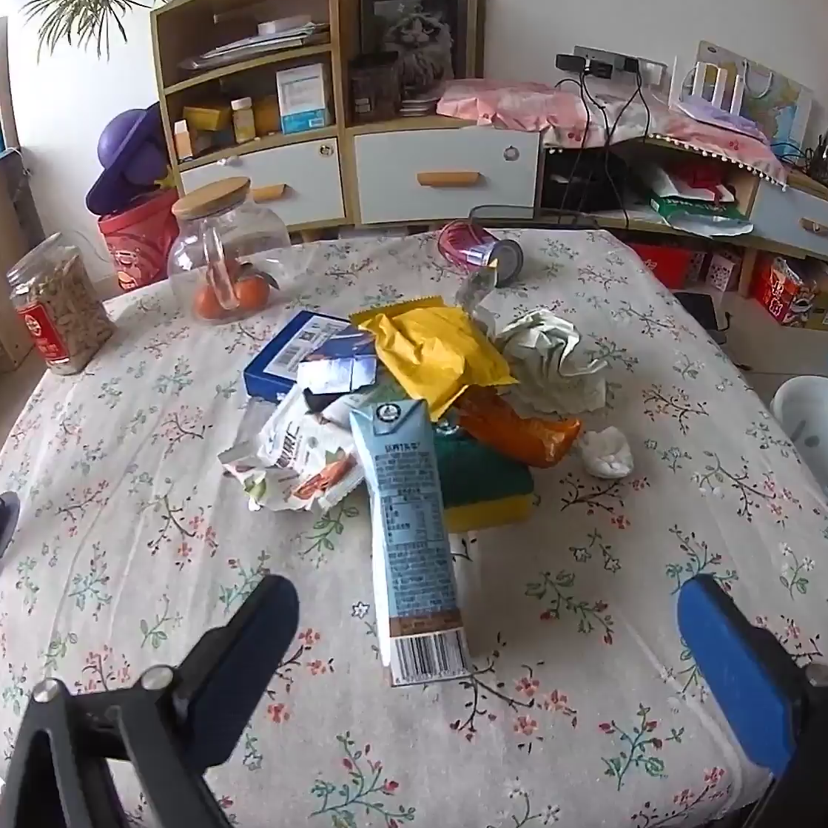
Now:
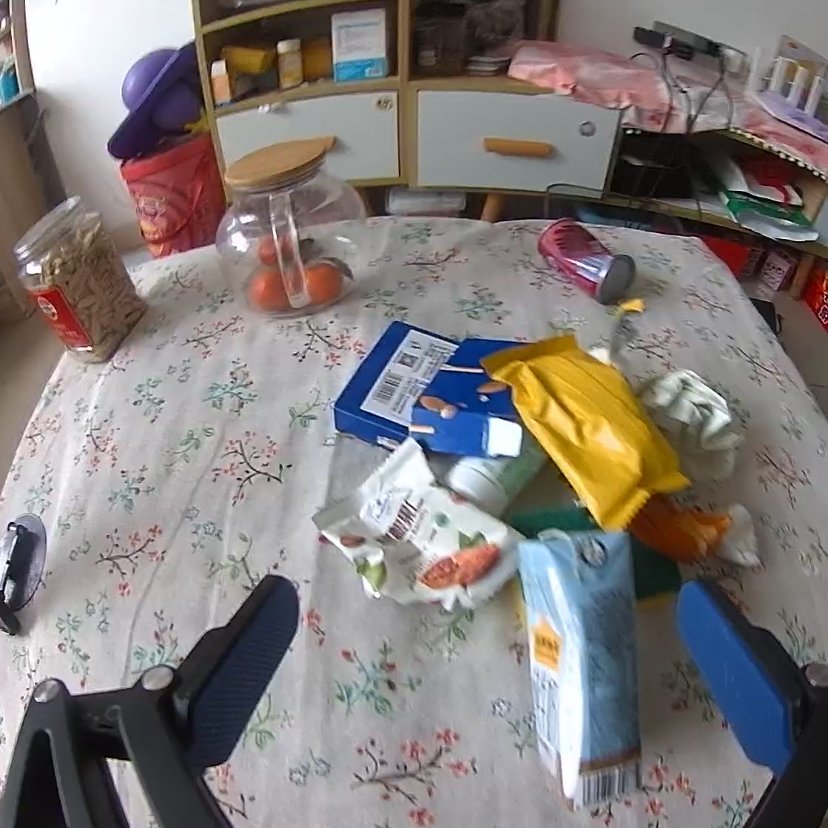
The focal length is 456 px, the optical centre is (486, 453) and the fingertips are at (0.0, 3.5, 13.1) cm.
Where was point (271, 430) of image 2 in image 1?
[201, 402]
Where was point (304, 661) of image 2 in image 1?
[197, 570]
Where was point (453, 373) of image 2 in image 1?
[340, 339]
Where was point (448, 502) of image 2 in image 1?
[316, 426]
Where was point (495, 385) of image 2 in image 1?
[368, 340]
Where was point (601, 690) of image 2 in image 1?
[400, 537]
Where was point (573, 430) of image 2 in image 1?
[413, 352]
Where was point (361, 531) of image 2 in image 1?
[254, 463]
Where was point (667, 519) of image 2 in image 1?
[510, 424]
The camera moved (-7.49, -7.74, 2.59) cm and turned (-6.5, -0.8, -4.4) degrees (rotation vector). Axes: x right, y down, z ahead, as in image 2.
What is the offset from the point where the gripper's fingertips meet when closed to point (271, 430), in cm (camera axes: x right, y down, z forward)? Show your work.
Match in image 1: (201, 402)
Lens distortion: too large to triangulate
Depth by eye ≈ 28.1 cm
Right of the camera ≈ -14.3 cm
Down from the camera ≈ -1.5 cm
From the fingertips = (right, down, depth) - fingertips = (-14.3, -1.5, 28.1) - (0.0, 3.5, 13.1) = (-14.3, -5.0, 15.0) cm
Would the fingertips close on that exact spot? no
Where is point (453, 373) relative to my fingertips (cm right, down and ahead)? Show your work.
Match in image 1: (340, 339)
Lens distortion: too large to triangulate
Depth by eye ≈ 27.8 cm
Right of the camera = (x - centre x) × depth / focal length = (453 - 486) × 27.8 / 456 = -2.0 cm
Down from the camera = (y - centre y) × depth / focal length = (373 - 453) × 27.8 / 456 = -4.9 cm
From the fingertips = (right, down, depth) - fingertips = (-2.0, -4.9, 27.8) - (0.0, 3.5, 13.1) = (-2.0, -8.4, 14.7) cm
Would the fingertips close on that exact spot? no
